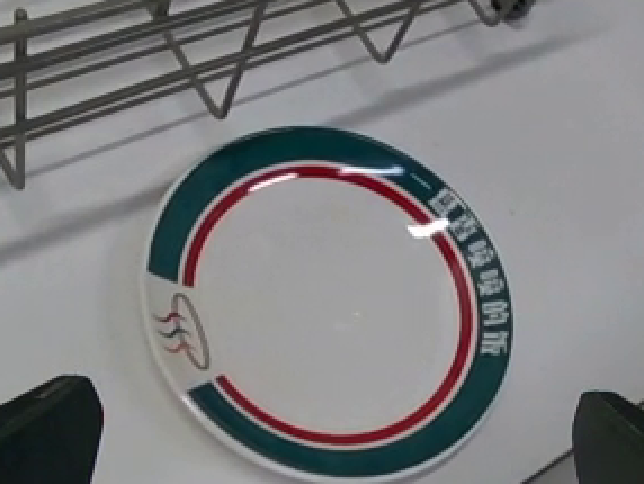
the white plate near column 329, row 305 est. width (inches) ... 7.7
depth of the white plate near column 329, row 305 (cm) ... 46.8
